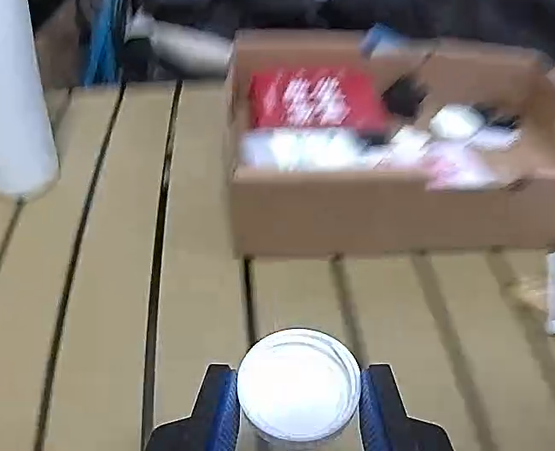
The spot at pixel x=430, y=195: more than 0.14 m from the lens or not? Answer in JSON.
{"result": true}
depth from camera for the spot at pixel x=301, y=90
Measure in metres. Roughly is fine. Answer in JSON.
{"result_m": 0.45}
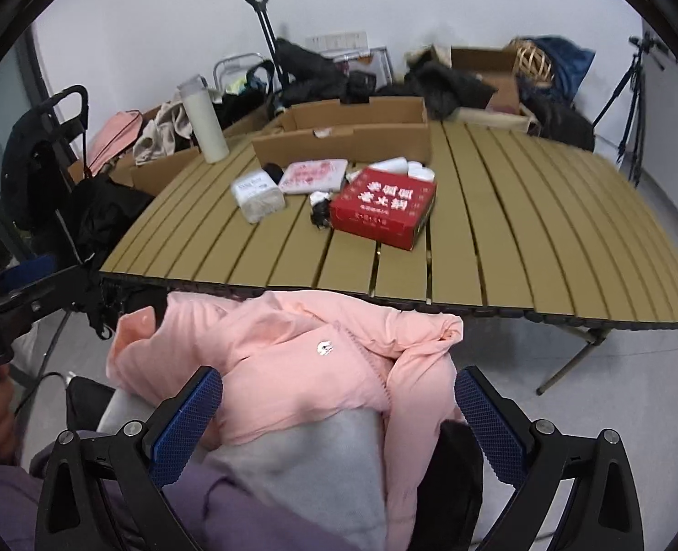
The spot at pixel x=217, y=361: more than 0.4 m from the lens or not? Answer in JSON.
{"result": false}
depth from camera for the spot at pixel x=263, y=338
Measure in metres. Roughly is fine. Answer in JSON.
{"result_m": 0.22}
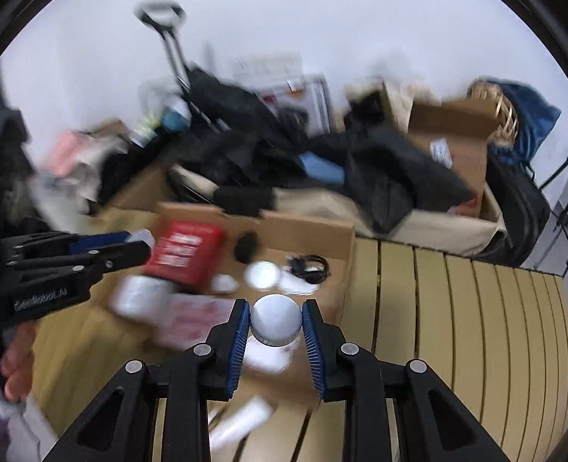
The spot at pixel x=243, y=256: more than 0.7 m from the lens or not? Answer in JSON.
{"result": false}
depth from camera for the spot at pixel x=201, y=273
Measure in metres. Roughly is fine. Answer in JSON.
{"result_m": 0.30}
